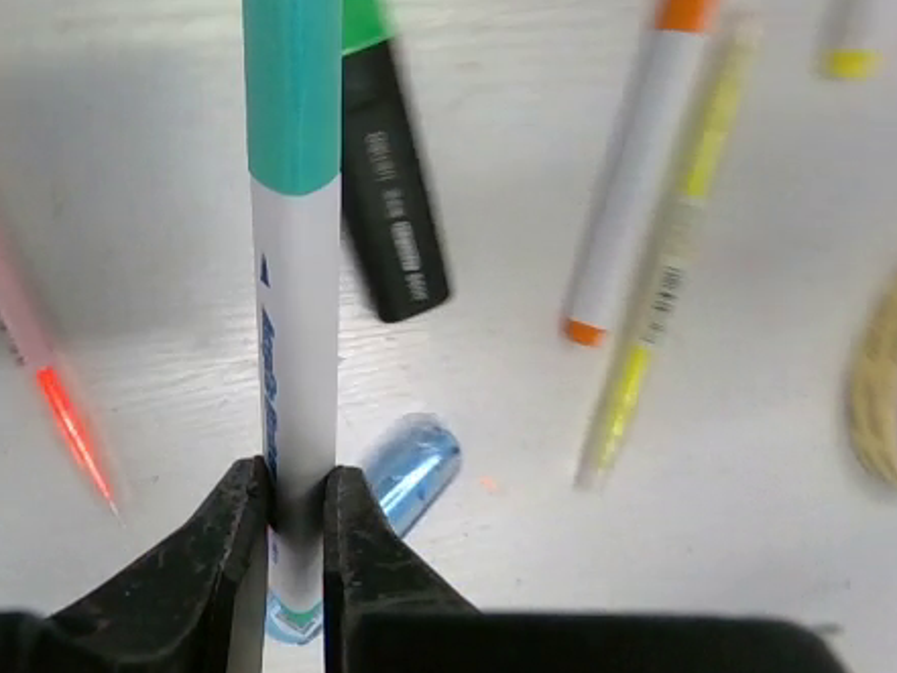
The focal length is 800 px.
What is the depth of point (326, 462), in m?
0.138
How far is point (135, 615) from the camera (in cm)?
7.8
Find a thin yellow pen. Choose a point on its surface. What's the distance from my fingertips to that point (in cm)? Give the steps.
Where the fingertips would meet: pixel (301, 483), depth: about 14.9 cm
Thin yellow pen: pixel (674, 234), depth: about 24.9 cm
Ahead = object depth - fingertip depth = 24.9 - 14.9 = 10.0 cm
Right of the fingertips: about 11.3 cm
Down from the fingertips: about -6.7 cm
Distance = sqrt(ahead^2 + right^2 + down^2) = sqrt(10.0^2 + 11.3^2 + (-6.7)^2) = 16.5 cm
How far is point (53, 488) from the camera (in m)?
0.235
